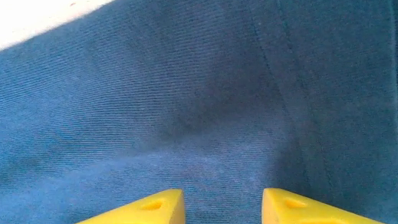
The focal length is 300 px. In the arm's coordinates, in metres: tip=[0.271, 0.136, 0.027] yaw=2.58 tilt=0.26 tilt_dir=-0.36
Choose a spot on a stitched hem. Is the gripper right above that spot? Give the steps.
Stitched hem: pixel (328, 43)
Going straight down, the gripper lands at: (231, 174)
Offset right in the image ≈ 0.024 m
Offset up in the image ≈ 0.053 m
Image right, in the arm's axes = (cos(yaw), sin(yaw)) = (cos(2.58), sin(2.58)) = (-0.846, 0.533)
Image up, in the arm's axes = (-sin(yaw), cos(yaw)) = (-0.533, -0.846)
Move = offset right × image right + offset up × image up = 0.024 × (-0.846, 0.533) + 0.053 × (-0.533, -0.846) = (-0.049, -0.032) m
Goal = tip + move = (0.271, 0.136) + (-0.049, -0.032) = (0.222, 0.104) m
Length of the move = √((-0.049)² + (-0.032)²) = 0.059 m
Lined up (within 0.02 m)? 0.059 ≥ 0.02, so no
